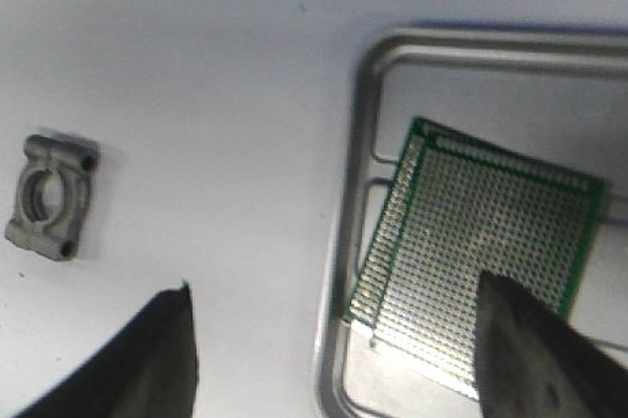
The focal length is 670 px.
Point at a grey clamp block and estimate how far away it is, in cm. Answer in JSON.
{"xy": [44, 230], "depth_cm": 31.0}
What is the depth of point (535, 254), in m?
0.214
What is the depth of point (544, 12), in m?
0.219
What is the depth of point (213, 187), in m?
0.280
